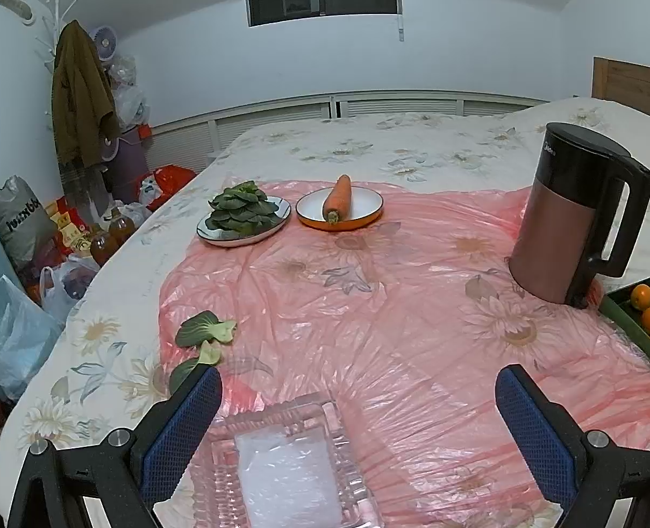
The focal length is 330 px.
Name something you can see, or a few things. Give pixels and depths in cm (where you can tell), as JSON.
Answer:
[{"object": "carrot", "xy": [338, 202], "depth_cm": 58.5}, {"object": "clear glass dish", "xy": [290, 479]}]

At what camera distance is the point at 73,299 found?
1106 millimetres

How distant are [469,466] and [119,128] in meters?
2.00

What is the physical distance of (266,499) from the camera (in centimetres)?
22.7

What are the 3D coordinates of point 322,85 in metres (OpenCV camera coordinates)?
(-0.033, -1.106, 1.840)

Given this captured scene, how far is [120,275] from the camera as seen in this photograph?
1.848 ft

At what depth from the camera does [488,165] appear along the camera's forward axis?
819 millimetres

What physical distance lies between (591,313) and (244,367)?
0.46 meters

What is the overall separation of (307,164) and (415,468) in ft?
2.73

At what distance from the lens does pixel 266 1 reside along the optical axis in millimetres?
1552

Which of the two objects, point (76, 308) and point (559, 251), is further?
point (76, 308)

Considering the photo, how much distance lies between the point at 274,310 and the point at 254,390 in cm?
11.9

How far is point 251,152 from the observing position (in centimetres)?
111.3

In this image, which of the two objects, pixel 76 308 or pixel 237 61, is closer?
pixel 76 308

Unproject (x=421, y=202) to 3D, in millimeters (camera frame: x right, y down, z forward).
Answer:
(191, -123, 633)

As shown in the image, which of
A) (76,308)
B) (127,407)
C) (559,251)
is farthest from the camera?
(76,308)

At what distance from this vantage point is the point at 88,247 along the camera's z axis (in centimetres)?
131.2

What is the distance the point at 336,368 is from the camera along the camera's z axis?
338 mm
